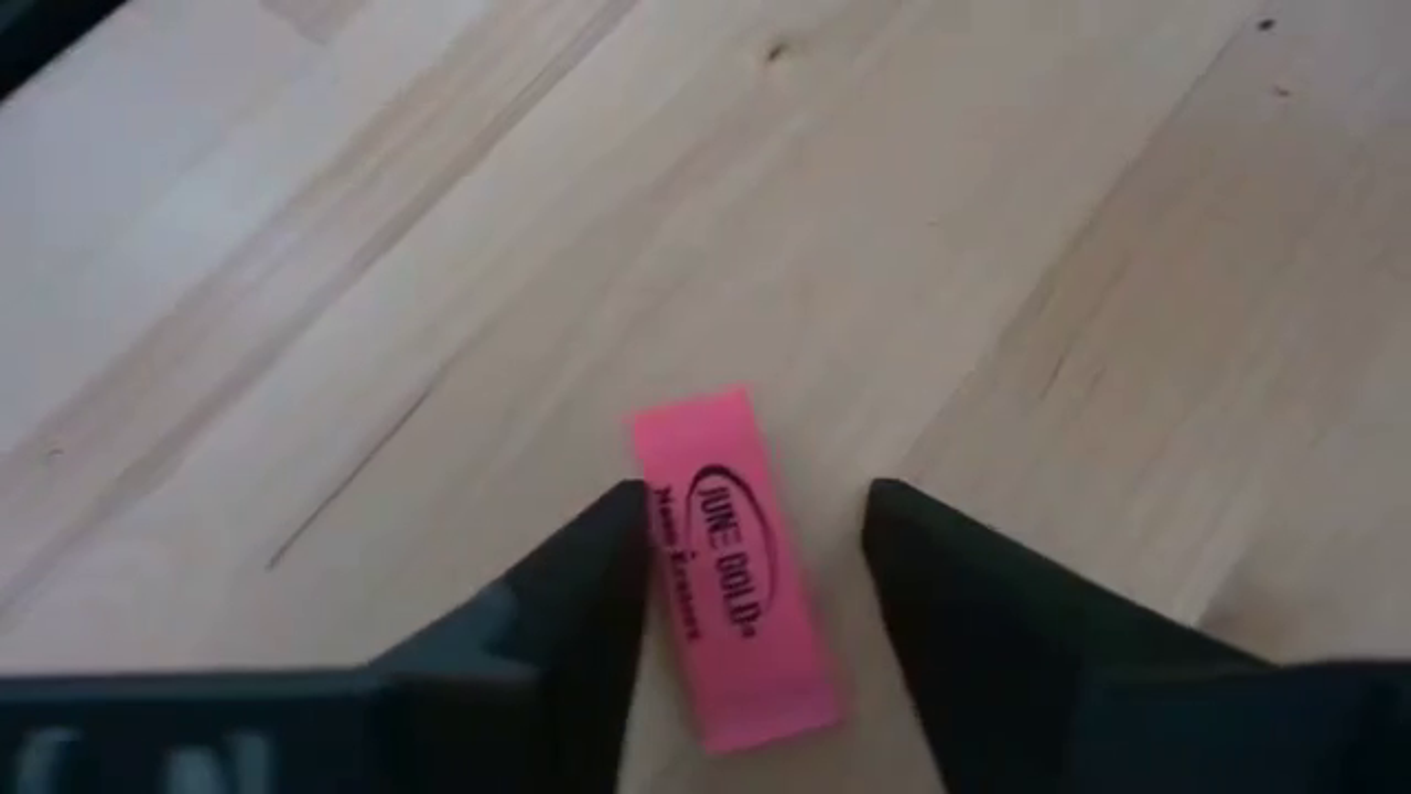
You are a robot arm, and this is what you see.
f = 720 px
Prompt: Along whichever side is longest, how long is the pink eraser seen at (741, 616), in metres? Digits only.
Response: 0.046

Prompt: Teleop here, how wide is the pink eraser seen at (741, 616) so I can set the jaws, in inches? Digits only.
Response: 0.7

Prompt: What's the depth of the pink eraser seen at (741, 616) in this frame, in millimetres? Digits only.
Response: 95

